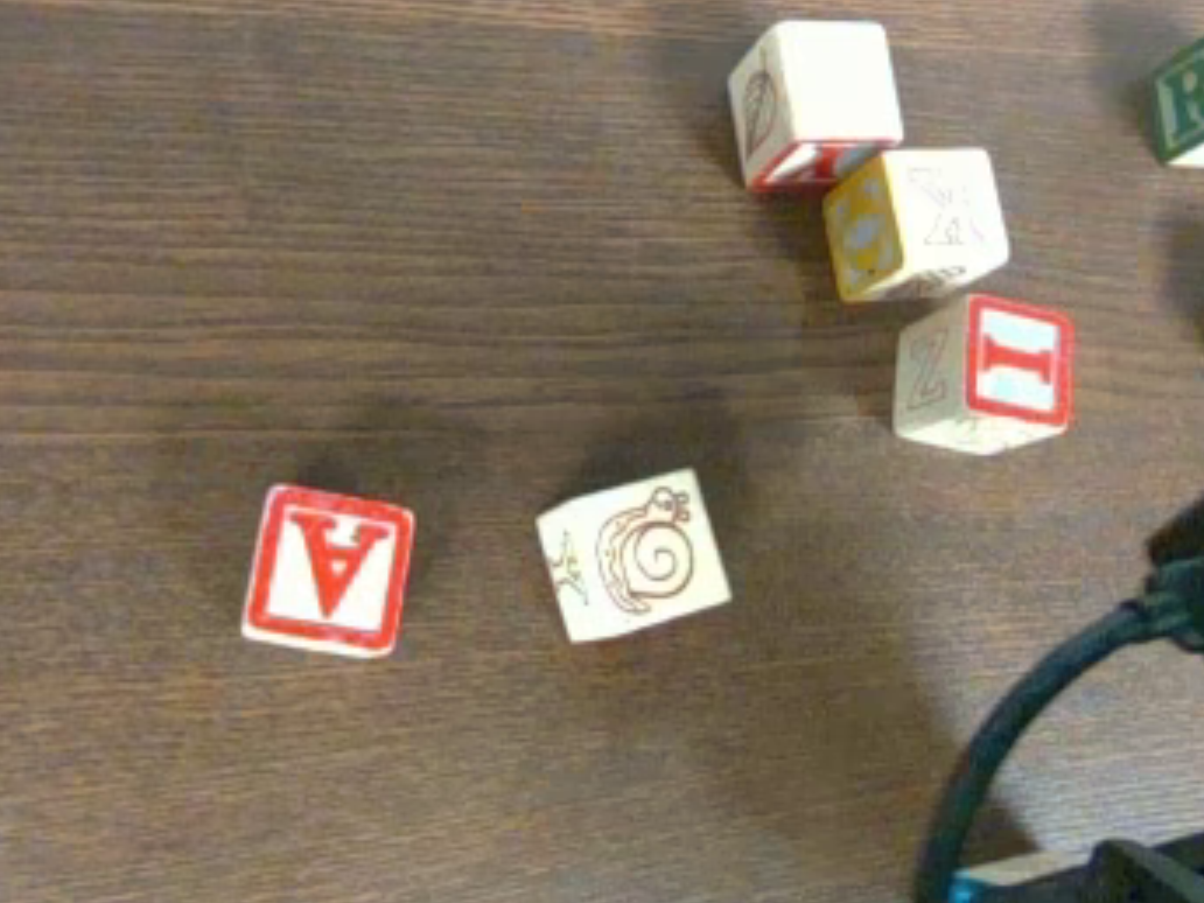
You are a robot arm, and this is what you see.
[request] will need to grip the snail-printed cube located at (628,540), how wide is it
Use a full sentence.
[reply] Width-wise, the snail-printed cube located at (628,540) comes in at 3.8 centimeters.
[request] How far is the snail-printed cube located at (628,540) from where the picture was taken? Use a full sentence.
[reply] By my estimate, the snail-printed cube located at (628,540) is 24.4 centimeters from the camera.
